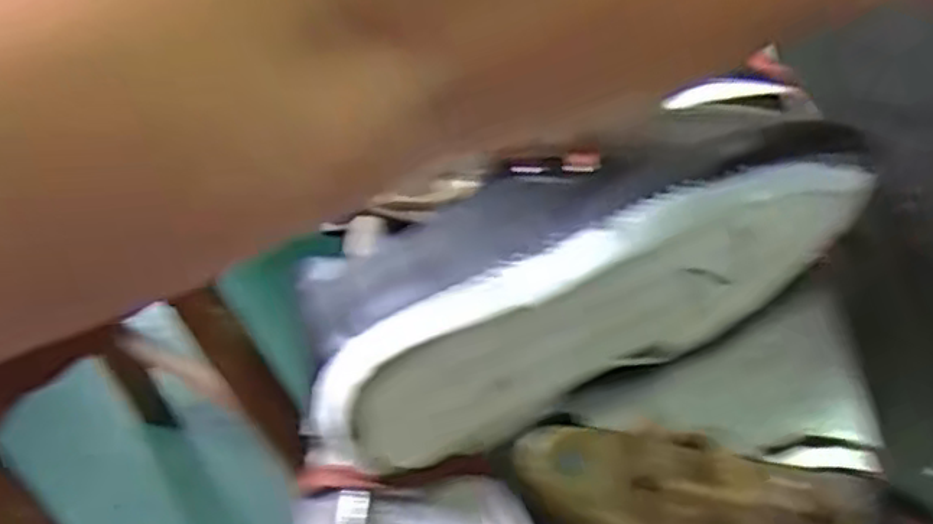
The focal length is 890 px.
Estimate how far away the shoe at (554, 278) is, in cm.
39.5
